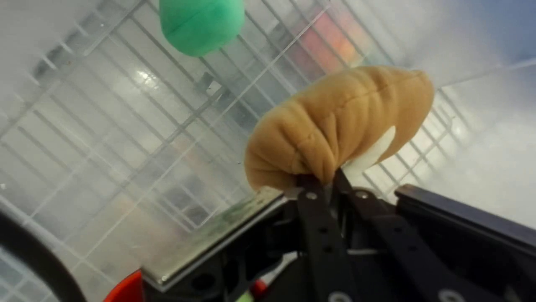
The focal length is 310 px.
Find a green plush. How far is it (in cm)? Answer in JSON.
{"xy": [202, 23], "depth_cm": 22.7}
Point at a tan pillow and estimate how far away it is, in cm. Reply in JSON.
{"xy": [362, 109], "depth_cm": 15.0}
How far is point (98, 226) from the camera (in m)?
0.288
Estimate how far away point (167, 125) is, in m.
0.284
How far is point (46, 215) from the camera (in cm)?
28.0
